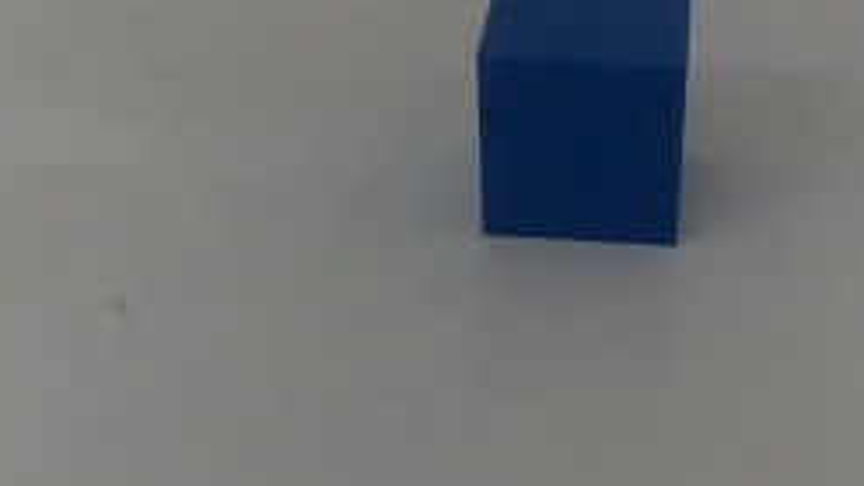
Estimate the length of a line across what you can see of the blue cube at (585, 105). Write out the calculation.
Physical span ≈ 4.9 cm
Endpoints: (482, 100), (684, 111)
Span in the image = sqrt((684 - 482)^2 + (111 - 100)^2) = 202 px
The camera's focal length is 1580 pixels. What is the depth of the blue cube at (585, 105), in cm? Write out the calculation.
Depth = focal length * physical span / span in the image = 1580 * 4.9 / 202 = 38.3 cm
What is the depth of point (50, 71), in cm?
48.3
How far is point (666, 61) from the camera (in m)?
0.380
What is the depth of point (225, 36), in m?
0.506
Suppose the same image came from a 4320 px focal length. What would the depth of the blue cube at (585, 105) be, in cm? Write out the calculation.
Depth = focal length * physical span / span in the image = 4320 * 4.9 / 202 = 104.8 cm
